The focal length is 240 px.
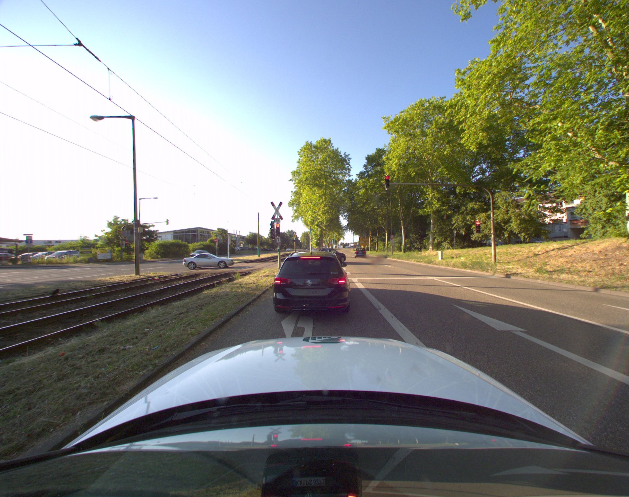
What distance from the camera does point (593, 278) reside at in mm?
8648

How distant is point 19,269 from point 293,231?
92.4 ft

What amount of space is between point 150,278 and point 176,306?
10662mm

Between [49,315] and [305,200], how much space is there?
117 feet

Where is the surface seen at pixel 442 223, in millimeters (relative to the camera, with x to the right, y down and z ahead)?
(18981, -3625, 34412)

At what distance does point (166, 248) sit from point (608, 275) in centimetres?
5592

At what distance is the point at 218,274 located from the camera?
50.5 feet

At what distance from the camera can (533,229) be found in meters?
23.5

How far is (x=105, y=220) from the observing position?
38.6m

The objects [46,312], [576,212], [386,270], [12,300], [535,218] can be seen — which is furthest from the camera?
[535,218]

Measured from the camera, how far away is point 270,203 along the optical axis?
15.7 m

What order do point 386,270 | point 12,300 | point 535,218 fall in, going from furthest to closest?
point 535,218 > point 386,270 > point 12,300

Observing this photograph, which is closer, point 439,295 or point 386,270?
point 439,295

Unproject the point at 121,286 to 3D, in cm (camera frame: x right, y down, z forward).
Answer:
(-924, 179, 1151)

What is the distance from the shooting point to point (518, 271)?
11661 millimetres

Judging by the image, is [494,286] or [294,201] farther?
[294,201]

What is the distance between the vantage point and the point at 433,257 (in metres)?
24.0

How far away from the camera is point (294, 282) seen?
16.0 feet

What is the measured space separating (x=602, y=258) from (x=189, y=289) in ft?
61.0

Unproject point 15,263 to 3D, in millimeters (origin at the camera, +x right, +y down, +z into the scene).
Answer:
(-37211, 1810, 30143)

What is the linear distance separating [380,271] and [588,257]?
9.88 meters

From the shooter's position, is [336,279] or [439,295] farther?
[439,295]

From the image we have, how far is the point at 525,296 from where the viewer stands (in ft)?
22.9
